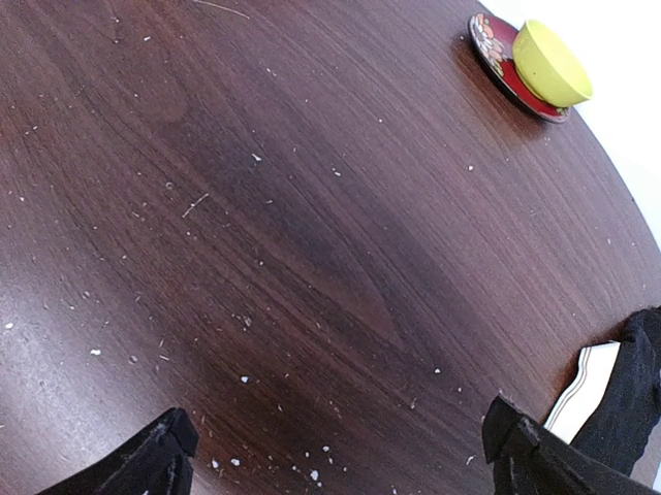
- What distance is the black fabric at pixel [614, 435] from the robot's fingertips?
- Approximately 33.2 cm.
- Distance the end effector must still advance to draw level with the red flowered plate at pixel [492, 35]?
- About 33.8 cm, forward only.
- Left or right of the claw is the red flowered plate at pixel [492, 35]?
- Right, as far as I can tell.
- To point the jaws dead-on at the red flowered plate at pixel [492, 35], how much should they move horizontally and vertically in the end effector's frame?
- You'd move 18.0 cm to the right and 17.9 cm up.
